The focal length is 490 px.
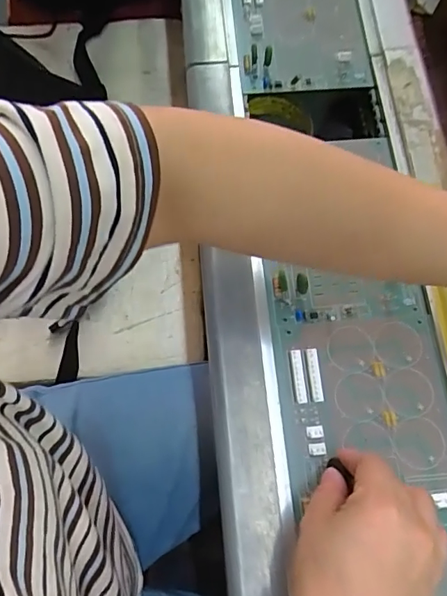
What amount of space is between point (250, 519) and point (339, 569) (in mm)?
90

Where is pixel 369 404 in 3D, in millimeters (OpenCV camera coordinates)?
(107, 78, 364)

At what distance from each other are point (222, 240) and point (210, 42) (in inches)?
10.61

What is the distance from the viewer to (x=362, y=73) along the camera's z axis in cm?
46.5

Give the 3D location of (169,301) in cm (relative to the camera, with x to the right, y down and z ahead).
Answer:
(-6.9, 0.5, 62.3)

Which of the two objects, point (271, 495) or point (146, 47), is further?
point (146, 47)

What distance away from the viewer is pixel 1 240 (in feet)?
0.71

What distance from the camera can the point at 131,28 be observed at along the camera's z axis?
770mm

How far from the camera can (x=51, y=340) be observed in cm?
60.7

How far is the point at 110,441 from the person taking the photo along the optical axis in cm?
49.2

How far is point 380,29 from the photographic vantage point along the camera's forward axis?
18.75 inches

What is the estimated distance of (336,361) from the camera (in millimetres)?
372

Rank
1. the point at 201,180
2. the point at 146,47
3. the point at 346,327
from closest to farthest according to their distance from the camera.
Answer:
the point at 201,180 → the point at 346,327 → the point at 146,47

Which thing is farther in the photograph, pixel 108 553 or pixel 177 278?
pixel 177 278

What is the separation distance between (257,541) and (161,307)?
1.138 feet

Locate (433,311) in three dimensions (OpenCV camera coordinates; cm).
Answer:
(16.4, 1.1, 38.8)

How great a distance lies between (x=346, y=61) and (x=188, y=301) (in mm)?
318

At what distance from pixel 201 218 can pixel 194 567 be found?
621mm

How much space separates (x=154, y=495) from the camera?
19.37 inches

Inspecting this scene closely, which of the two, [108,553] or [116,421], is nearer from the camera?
[108,553]

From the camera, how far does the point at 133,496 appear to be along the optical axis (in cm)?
48.8

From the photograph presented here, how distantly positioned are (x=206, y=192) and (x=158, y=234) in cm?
4.0

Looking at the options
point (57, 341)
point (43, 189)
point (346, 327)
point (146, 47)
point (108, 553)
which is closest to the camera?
point (43, 189)
